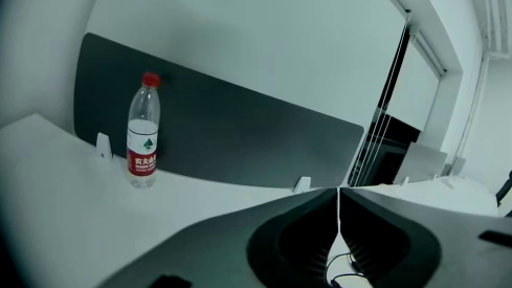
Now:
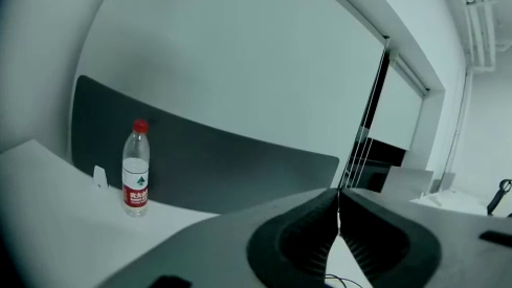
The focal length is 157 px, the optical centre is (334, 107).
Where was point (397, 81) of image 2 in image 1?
[416, 58]
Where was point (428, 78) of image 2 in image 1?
[447, 58]
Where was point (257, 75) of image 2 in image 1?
[278, 39]
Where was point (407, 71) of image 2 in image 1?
[427, 49]
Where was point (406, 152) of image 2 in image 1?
[421, 133]
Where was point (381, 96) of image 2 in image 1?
[400, 73]
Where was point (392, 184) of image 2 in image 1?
[408, 163]
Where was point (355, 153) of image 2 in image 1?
[373, 130]
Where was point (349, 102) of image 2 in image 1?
[370, 74]
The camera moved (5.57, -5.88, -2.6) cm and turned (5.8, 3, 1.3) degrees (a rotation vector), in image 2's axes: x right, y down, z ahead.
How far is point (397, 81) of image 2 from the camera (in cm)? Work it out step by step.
Match in image 1: (416, 58)
Lens distortion: too large to triangulate
Estimated depth ~ 109.5 cm
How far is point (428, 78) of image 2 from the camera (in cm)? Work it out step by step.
Match in image 1: (447, 58)
Lens distortion: too large to triangulate
Estimated depth ~ 118.3 cm
